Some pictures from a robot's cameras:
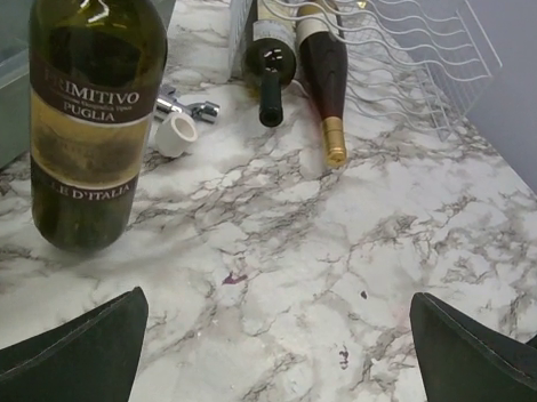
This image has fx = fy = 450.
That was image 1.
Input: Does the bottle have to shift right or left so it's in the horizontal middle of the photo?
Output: right
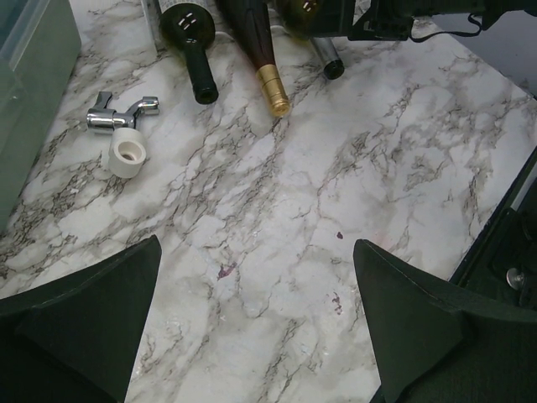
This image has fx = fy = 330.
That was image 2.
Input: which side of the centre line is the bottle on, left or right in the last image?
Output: left
